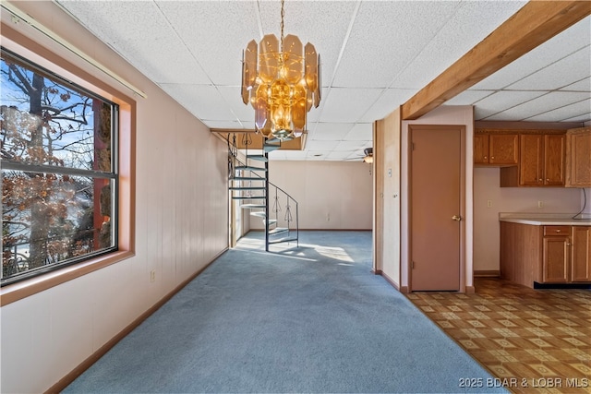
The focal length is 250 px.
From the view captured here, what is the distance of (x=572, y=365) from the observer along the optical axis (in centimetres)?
183

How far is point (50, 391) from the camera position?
150 centimetres

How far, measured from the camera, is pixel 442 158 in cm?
320

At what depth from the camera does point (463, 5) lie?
1513mm

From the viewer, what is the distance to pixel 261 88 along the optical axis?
1646 mm

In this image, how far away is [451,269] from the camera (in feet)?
10.5

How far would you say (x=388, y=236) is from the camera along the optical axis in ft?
11.8

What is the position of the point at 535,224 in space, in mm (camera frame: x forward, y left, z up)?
(3318, -3161, -365)

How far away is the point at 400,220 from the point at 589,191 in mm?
3114

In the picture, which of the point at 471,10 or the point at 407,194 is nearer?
the point at 471,10

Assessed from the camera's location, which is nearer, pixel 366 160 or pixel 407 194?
pixel 407 194

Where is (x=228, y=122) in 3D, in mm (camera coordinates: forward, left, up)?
(3955, 1052, 1176)

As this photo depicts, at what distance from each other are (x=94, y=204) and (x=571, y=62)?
159 inches

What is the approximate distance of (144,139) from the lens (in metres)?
2.42

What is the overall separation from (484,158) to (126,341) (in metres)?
4.66

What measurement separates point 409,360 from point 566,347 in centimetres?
137

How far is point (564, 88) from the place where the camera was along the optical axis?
100 inches

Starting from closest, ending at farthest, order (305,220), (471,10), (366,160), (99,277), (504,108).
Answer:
(471,10) < (99,277) < (504,108) < (366,160) < (305,220)

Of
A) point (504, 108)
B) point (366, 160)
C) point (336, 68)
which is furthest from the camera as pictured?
point (366, 160)

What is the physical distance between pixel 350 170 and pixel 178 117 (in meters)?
6.30

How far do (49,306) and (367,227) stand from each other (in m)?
8.01

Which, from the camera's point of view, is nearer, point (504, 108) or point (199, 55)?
point (199, 55)

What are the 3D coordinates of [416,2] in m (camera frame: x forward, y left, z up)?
(1.49, -0.71, 1.15)
